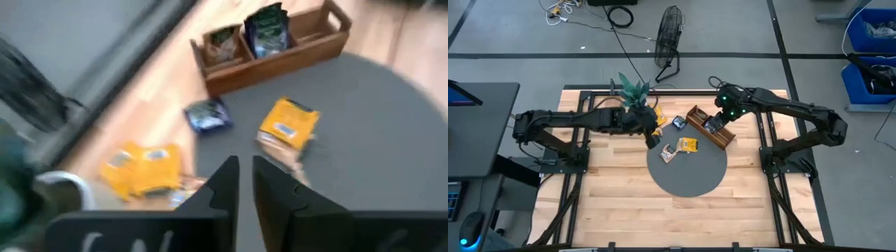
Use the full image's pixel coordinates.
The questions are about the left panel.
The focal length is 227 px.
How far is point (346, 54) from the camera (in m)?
0.396
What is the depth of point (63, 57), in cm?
162.6
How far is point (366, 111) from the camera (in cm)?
34.7
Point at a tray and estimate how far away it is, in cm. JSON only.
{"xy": [280, 52], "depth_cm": 34.8}
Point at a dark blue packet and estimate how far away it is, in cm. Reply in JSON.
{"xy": [208, 116], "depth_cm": 34.5}
